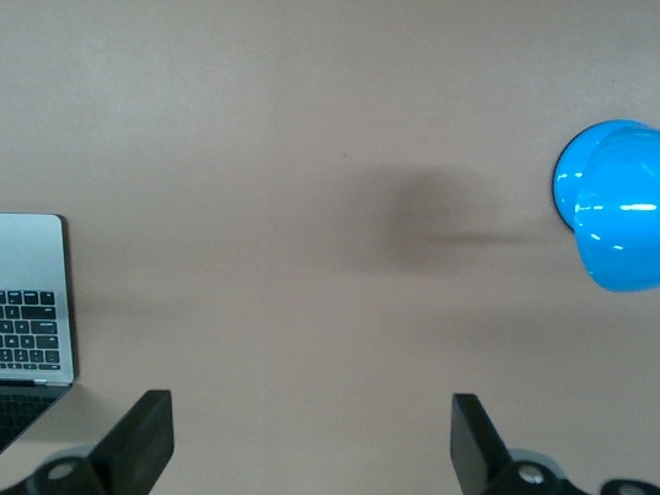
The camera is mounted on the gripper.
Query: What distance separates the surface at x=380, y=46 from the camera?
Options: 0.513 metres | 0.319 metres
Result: 0.513 metres
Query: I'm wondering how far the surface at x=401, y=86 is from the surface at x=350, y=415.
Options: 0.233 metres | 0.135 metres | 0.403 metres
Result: 0.403 metres
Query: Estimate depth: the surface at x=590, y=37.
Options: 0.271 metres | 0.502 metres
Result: 0.502 metres
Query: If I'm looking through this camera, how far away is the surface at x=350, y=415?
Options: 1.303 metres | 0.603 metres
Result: 0.603 metres
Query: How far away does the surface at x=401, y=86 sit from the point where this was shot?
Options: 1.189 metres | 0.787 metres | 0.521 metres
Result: 0.521 metres
